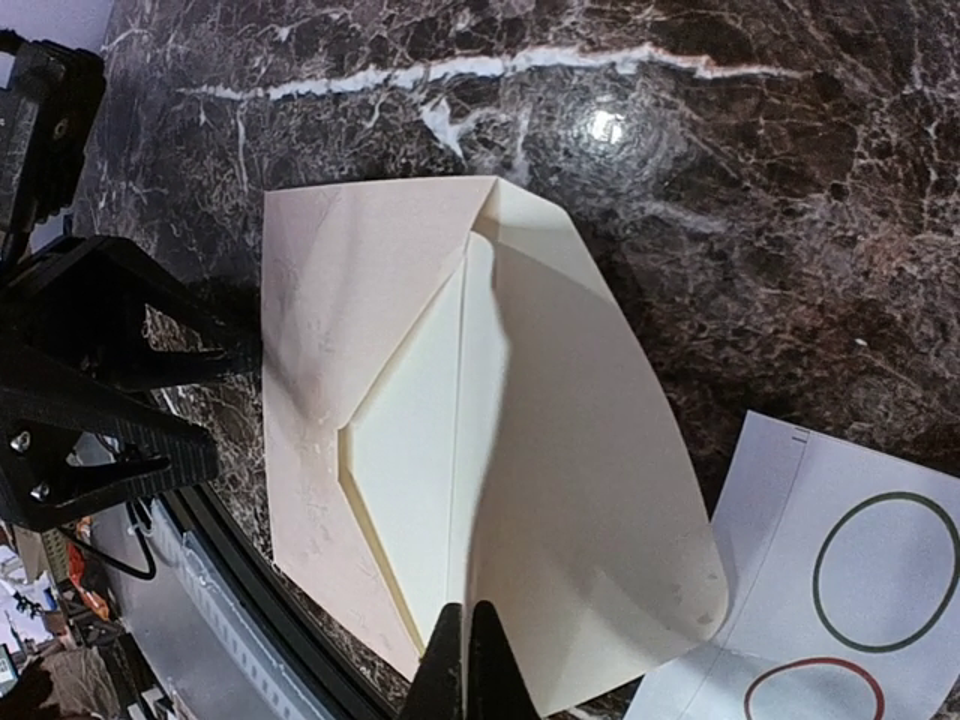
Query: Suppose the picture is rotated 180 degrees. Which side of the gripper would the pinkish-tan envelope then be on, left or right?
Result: Right.
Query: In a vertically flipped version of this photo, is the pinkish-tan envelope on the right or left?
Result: Left.
